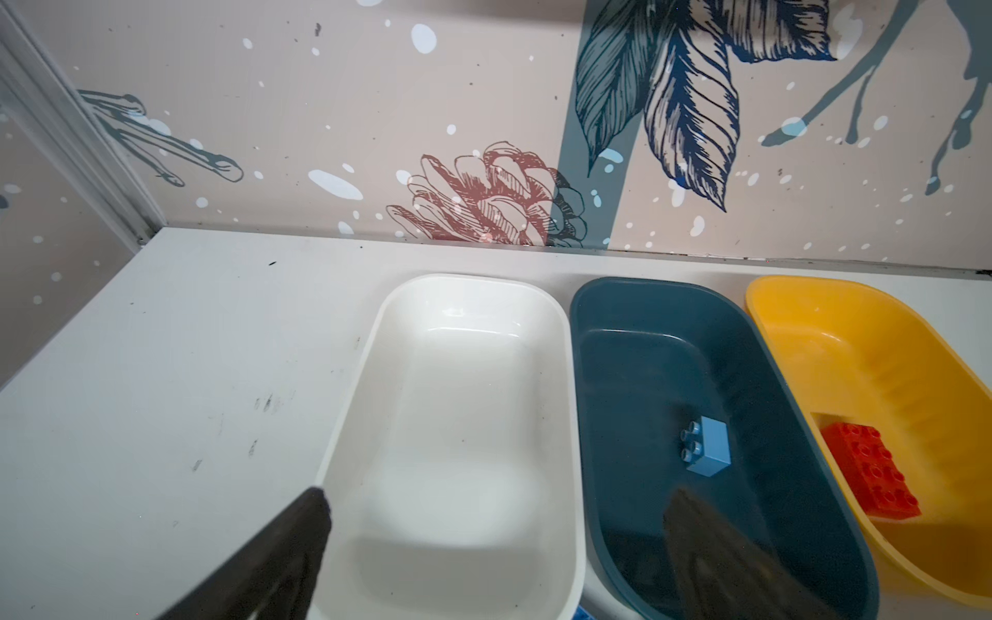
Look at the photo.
From the hand's current position, the white tub at (x=449, y=481) is to the left.
In the gripper's forward direction, the gap from the tips to the small blue brick at (x=704, y=437) measures 13.8 centimetres.
The dark teal tub at (x=673, y=360) is positioned to the gripper's right.
The side-to-side move that centers the gripper on the small blue brick at (x=704, y=437) is 16.9 centimetres right.
In the pointing direction, the distance still to close between the jaws and the white tub at (x=449, y=481) is 12.6 centimetres.
Seen from the camera, the dark teal tub at (x=673, y=360) lies at a depth of 35.2 centimetres.
